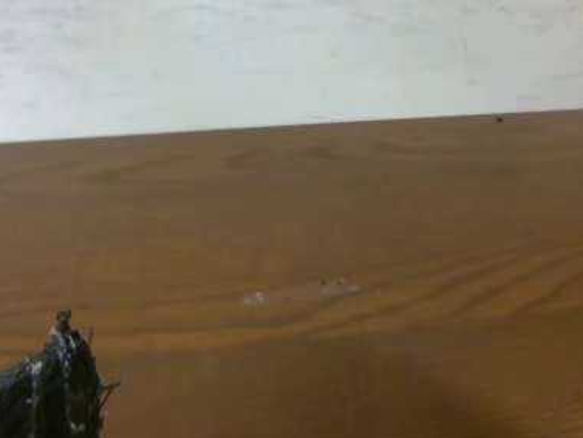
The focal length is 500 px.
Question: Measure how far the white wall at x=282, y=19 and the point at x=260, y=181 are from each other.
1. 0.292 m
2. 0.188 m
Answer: 2

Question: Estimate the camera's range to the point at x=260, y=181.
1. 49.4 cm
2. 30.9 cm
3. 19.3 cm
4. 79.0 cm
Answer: 1

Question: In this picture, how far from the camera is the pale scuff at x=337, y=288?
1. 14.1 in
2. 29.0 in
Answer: 1

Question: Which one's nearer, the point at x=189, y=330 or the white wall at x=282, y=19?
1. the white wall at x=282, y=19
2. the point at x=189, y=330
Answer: 2

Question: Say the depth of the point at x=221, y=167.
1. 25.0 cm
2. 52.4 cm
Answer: 2

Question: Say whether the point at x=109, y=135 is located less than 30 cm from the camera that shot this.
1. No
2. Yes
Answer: 1

